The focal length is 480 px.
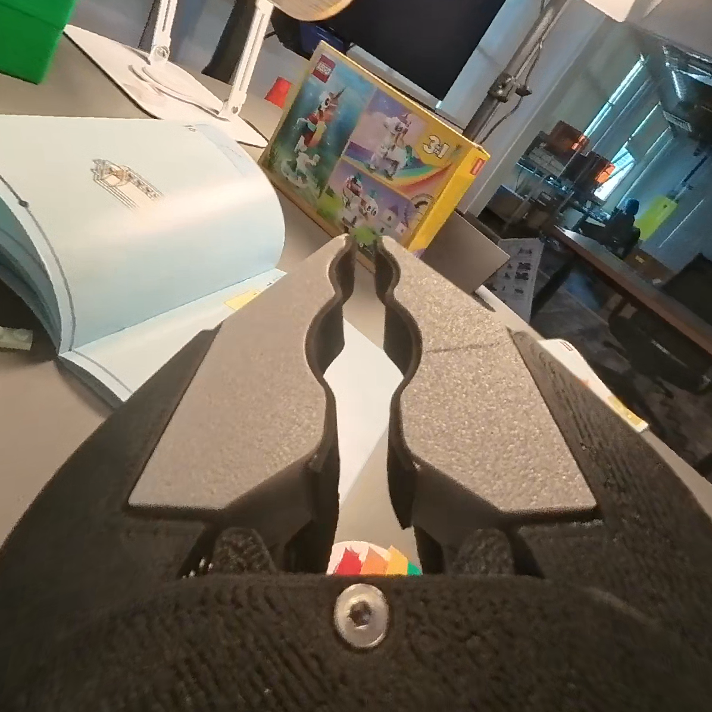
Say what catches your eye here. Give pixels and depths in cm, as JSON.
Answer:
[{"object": "yellow lego box", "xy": [369, 181], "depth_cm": 41.3}]

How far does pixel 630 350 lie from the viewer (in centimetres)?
261.0

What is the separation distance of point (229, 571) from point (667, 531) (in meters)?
0.055

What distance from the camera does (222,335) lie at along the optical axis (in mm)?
96

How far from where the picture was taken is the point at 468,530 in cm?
7.2

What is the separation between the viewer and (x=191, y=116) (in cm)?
48.9

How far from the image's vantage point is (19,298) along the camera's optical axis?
0.676 ft

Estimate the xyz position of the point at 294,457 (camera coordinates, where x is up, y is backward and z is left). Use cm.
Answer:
(-1.4, -7.4, 0.9)

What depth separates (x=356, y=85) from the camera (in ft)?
1.313

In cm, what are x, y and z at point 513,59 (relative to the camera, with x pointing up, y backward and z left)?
(43.7, -63.4, -23.0)

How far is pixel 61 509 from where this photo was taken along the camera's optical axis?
6.9 centimetres

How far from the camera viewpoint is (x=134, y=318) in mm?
226

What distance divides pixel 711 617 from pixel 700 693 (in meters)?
0.011

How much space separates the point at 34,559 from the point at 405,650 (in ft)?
0.152
